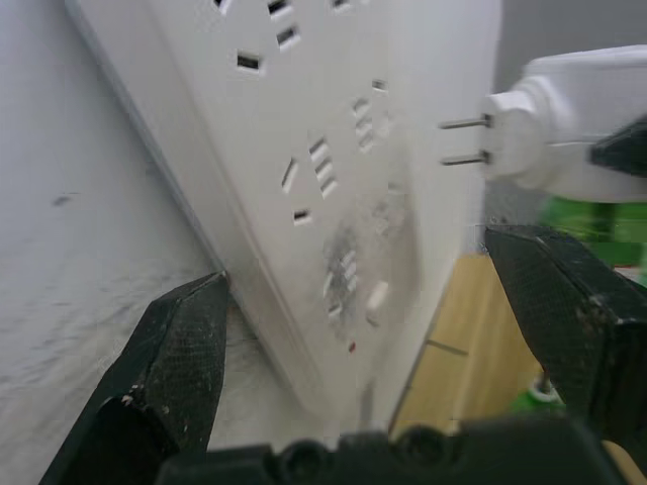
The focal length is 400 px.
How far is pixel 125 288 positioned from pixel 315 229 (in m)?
0.049

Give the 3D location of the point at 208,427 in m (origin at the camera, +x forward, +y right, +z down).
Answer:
(0.076, -0.022, 0.036)

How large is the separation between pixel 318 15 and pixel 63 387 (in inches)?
4.02

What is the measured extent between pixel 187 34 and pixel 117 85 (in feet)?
0.084

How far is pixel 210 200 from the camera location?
8.3 centimetres

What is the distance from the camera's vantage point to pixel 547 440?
2.01 inches

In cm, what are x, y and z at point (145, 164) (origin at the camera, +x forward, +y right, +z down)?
(9.1, -4.1, -1.8)

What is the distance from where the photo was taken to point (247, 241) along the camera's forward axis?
8.9cm

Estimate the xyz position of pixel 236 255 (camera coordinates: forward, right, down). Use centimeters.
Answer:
(9.3, -2.0, 0.3)

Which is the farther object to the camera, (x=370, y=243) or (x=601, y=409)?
(x=370, y=243)

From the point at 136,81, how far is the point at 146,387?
0.170 ft

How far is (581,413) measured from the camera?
6.5 centimetres

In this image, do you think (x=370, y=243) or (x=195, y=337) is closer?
(x=195, y=337)

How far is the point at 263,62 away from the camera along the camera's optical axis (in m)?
0.079

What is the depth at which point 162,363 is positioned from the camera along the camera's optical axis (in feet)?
0.218

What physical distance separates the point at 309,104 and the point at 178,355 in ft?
0.202

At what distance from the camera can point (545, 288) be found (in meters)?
0.075

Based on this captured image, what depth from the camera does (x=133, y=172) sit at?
8.9cm

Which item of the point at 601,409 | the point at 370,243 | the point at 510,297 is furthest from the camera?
the point at 370,243

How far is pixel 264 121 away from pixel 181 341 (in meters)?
0.046

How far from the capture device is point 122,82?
0.238 feet

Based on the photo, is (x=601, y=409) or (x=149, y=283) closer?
(x=601, y=409)

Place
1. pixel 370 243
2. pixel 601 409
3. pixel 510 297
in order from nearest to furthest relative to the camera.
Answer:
pixel 601 409 → pixel 510 297 → pixel 370 243
